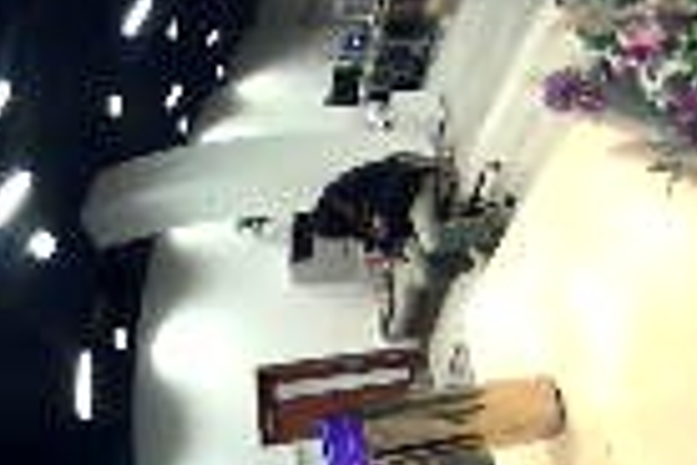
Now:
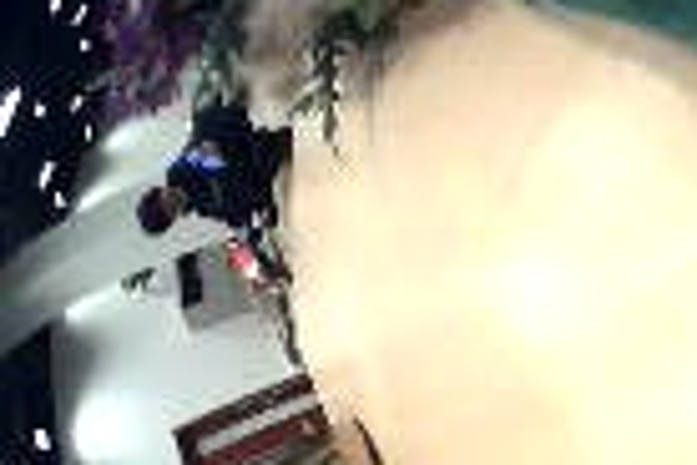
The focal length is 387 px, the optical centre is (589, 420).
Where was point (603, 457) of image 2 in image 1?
out of view
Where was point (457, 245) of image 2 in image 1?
out of view
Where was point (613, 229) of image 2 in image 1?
out of view
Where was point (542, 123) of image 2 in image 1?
out of view
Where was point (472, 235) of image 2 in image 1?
out of view
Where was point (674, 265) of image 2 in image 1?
out of view
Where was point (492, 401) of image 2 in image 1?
out of view
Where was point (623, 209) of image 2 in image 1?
out of view
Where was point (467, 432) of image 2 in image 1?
out of view
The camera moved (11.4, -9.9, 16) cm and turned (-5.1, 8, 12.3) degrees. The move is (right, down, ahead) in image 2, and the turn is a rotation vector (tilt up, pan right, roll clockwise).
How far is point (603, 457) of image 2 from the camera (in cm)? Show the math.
Match in image 1: out of view, so can't triangulate
Depth ≈ 12.3 cm
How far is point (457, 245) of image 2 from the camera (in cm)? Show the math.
Match in image 1: out of view, so can't triangulate
Depth ≈ 13.5 cm
